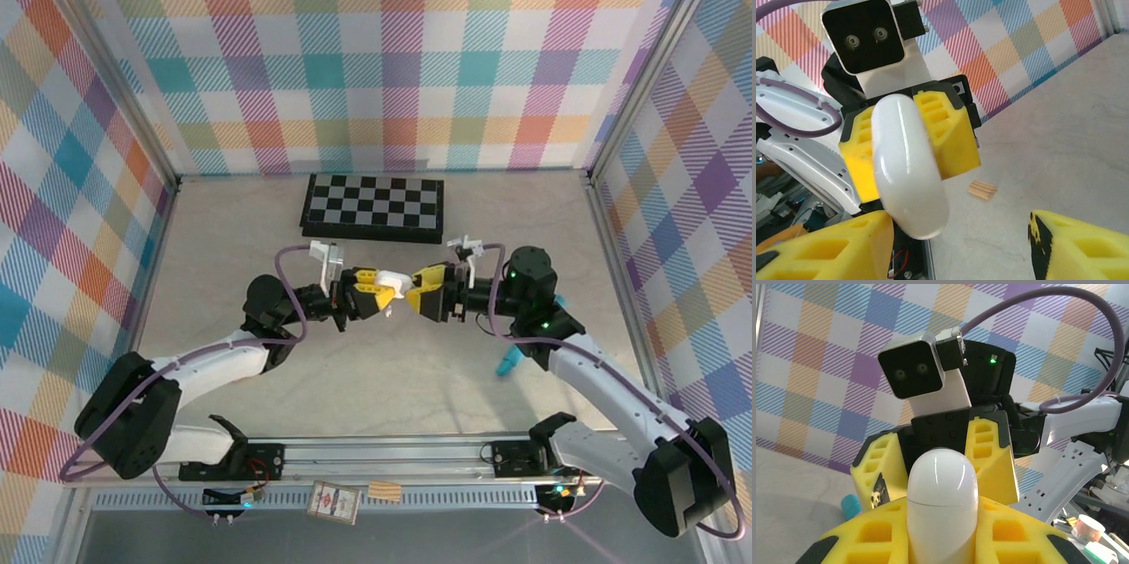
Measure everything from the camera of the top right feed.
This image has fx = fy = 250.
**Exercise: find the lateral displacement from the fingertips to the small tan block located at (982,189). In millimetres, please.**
51 mm to the right.

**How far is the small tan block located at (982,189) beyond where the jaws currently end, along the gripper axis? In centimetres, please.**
34.0 cm.

